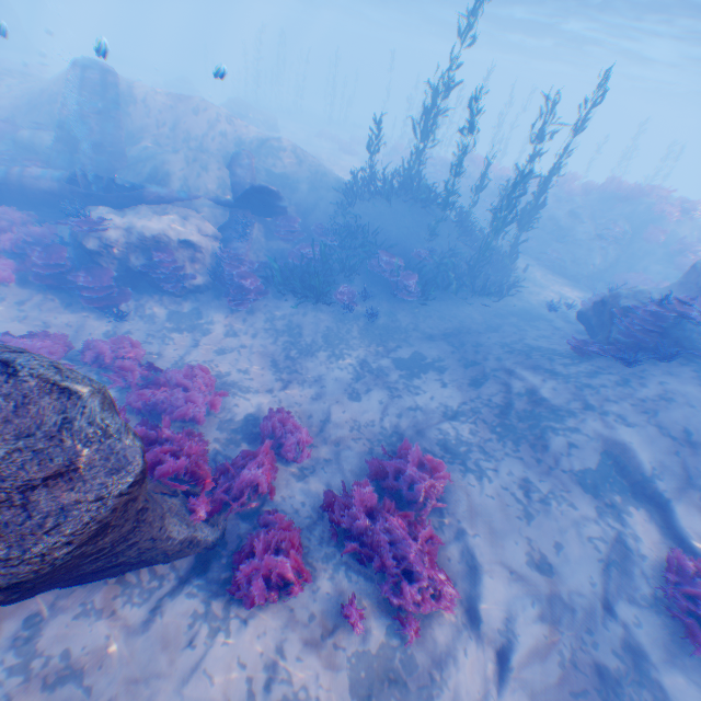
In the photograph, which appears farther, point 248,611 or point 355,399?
point 355,399

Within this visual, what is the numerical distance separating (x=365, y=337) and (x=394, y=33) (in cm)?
7298

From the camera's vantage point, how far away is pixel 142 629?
4.18m

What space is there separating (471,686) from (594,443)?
199 inches

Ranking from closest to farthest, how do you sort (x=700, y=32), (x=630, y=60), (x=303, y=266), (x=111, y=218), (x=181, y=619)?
(x=181, y=619) < (x=111, y=218) < (x=303, y=266) < (x=700, y=32) < (x=630, y=60)

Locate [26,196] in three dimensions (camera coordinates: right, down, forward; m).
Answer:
(-11.33, -5.39, 12.27)

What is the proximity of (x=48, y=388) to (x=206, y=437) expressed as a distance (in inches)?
167

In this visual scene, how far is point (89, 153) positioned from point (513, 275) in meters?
18.8

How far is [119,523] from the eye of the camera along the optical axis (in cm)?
398

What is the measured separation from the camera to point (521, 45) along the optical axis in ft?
138

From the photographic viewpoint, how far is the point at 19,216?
39.2ft

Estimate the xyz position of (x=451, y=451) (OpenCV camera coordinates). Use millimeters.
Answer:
(2296, 2296, 7941)

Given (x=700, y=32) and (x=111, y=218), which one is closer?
(x=111, y=218)

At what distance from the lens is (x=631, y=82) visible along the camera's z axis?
4659 centimetres

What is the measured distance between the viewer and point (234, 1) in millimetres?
78000

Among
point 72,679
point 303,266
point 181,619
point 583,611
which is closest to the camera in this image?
point 72,679

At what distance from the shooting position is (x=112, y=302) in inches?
427

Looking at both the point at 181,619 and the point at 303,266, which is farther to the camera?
the point at 303,266

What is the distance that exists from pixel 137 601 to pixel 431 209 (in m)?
14.6

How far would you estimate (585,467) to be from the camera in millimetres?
6992

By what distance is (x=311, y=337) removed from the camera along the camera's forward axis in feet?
38.7

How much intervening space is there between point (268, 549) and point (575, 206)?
2278cm

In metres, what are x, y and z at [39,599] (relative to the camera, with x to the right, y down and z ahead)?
(-3.73, 2.99, 4.21)
